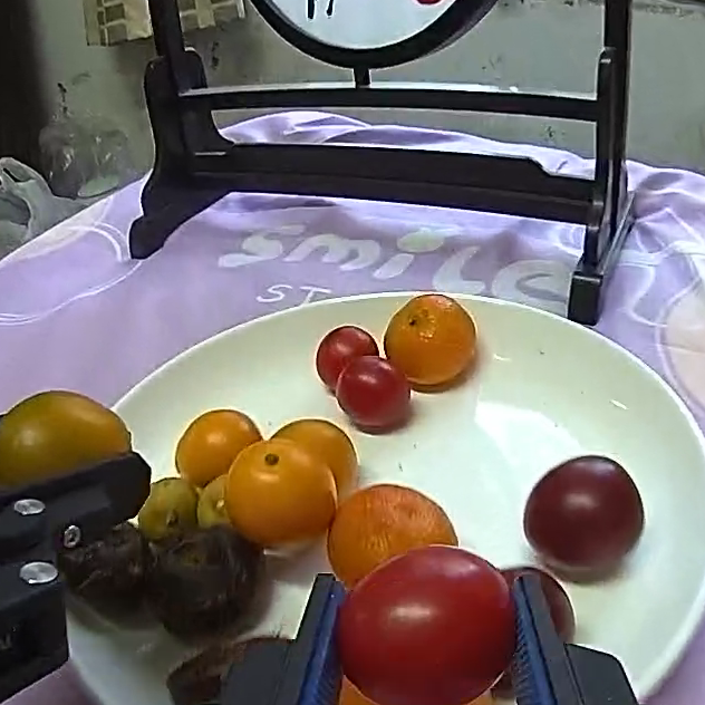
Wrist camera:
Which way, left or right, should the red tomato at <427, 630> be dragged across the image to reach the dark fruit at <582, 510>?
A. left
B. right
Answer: B
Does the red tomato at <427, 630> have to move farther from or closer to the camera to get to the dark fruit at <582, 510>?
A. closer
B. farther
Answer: B
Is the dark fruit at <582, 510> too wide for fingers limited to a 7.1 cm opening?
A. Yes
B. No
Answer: B
